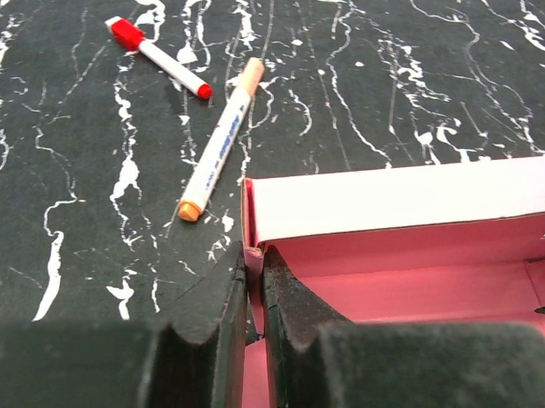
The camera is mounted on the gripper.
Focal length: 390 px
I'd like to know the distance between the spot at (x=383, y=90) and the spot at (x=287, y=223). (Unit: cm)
Approx. 18 centimetres.

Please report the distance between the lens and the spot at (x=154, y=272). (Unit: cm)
Approx. 19 centimetres.

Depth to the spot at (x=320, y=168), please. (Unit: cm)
Approx. 22 centimetres.

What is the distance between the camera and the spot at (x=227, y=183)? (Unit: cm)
Approx. 22 centimetres.

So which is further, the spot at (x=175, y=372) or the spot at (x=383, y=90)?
The spot at (x=383, y=90).

